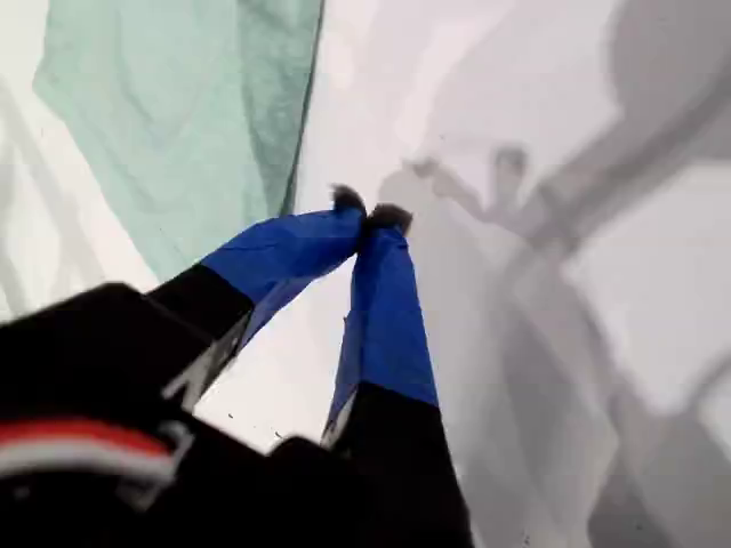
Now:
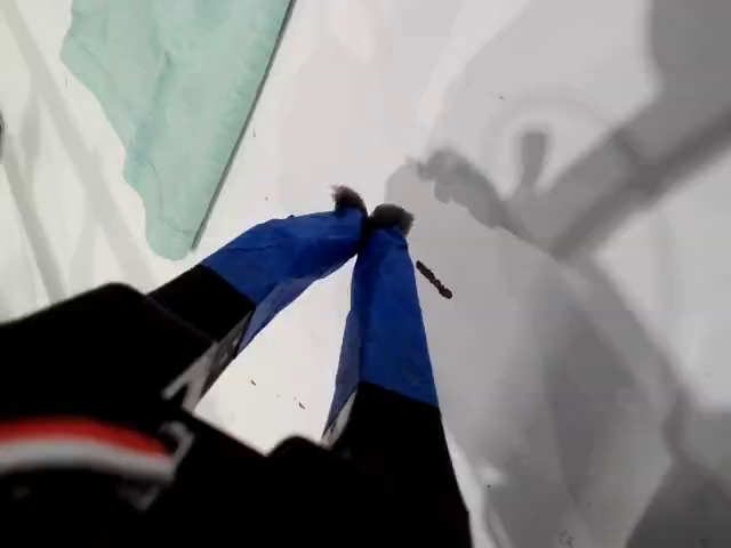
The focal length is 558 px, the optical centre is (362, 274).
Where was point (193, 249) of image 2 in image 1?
hidden
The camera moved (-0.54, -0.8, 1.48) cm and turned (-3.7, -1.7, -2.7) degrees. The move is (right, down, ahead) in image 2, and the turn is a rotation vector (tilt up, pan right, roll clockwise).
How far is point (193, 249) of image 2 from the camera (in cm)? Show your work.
In image 1: hidden, so can't triangulate
Estimated depth: about 31.3 cm
